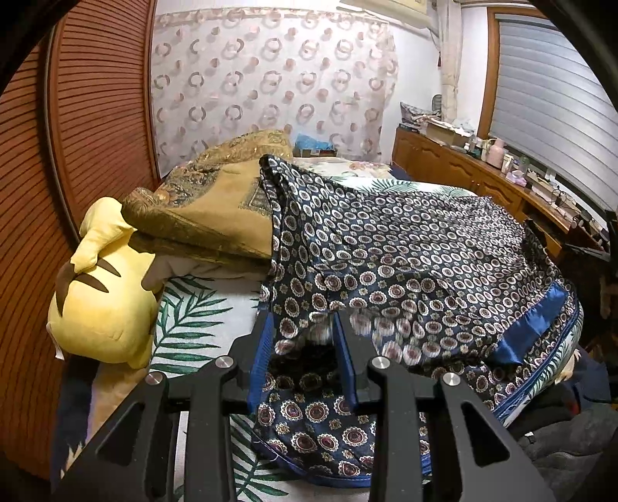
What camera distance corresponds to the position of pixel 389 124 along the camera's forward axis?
6.581 feet

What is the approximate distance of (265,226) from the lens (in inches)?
8.16

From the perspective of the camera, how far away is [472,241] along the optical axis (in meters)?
0.299

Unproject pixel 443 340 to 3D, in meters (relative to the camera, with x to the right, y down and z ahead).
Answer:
(0.112, 0.065, 0.159)

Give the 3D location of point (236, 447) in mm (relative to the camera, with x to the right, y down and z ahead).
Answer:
(-41, 117, 110)

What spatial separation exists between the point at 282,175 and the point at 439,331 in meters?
0.223

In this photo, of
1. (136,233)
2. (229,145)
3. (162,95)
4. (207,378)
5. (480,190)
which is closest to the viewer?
(207,378)

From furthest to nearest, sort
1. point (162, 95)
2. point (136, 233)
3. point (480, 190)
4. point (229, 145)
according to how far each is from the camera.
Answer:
point (162, 95) > point (480, 190) > point (229, 145) > point (136, 233)

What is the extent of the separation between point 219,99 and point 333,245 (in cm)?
211.4

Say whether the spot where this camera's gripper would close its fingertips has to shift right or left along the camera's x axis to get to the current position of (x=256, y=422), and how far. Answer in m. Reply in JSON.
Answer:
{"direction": "left", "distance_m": 0.028}

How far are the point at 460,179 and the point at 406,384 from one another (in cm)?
180.4

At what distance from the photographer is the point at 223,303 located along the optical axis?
0.200 m

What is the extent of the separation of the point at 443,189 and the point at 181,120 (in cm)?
216.1

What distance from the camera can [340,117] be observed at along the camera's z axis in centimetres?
191.0

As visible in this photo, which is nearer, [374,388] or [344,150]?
[374,388]

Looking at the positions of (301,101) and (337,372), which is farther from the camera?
(301,101)

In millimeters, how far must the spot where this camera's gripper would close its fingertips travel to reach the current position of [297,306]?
54

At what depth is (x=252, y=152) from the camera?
34.0cm

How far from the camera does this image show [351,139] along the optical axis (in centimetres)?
204.9

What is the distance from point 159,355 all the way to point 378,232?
10.81 inches

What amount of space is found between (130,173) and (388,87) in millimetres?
2229

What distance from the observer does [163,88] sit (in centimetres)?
146.1

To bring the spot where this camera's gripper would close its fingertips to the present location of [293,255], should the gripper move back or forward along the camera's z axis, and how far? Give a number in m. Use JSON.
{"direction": "forward", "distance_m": 0.076}

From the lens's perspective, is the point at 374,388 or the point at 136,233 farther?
the point at 136,233

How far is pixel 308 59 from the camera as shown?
5.094ft

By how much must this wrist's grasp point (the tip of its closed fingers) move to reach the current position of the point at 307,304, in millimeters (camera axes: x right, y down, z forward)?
(4, 1, 58)

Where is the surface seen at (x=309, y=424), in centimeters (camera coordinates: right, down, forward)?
(0.4, 10.3, 12.4)
